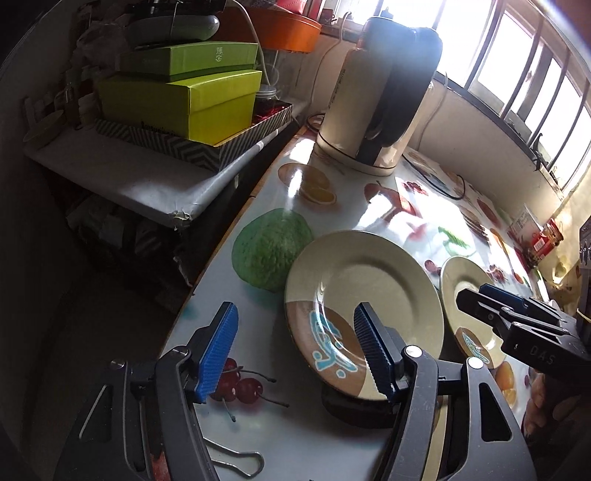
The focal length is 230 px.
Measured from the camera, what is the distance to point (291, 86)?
45.9 centimetres

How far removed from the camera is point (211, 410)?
0.112m

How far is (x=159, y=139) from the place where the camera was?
232mm

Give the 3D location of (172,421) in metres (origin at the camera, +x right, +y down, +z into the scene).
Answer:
(-0.033, 0.047, 0.042)

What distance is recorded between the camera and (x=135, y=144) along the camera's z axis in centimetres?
25.4

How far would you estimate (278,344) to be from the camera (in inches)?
5.91

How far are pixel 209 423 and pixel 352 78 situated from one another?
1.262 ft

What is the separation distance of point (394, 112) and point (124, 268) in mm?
612

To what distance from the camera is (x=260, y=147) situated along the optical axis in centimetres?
31.9

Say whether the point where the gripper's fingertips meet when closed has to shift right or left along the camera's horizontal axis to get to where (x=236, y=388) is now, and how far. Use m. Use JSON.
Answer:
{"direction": "left", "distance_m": 0.037}

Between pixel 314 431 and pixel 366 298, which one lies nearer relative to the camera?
pixel 314 431

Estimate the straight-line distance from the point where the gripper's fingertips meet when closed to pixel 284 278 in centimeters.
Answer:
5.2

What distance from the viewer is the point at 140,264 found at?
42.7 centimetres

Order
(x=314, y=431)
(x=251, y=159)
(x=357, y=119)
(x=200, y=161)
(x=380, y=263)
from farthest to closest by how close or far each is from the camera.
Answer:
(x=251, y=159) → (x=357, y=119) → (x=200, y=161) → (x=380, y=263) → (x=314, y=431)

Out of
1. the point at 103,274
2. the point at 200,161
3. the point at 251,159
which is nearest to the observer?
the point at 200,161

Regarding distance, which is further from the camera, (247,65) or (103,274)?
(103,274)

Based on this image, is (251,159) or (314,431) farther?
(251,159)

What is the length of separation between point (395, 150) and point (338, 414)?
334 mm

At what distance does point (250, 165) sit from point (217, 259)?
20.7 centimetres

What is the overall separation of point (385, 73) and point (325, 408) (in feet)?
1.125

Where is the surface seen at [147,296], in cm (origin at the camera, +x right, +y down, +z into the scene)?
(-47.9, 15.7, 62.1)

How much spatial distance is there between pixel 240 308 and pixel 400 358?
119mm

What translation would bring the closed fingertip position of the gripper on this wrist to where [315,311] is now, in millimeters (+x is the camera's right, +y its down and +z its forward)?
(15, 10, 26)

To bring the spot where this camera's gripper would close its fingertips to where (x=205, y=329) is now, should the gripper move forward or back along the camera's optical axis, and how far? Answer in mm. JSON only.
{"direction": "back", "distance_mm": 40}

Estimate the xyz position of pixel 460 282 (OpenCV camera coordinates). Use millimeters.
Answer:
(200, 41, 216)

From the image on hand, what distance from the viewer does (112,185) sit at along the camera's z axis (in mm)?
204

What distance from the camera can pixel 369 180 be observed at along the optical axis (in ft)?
1.001
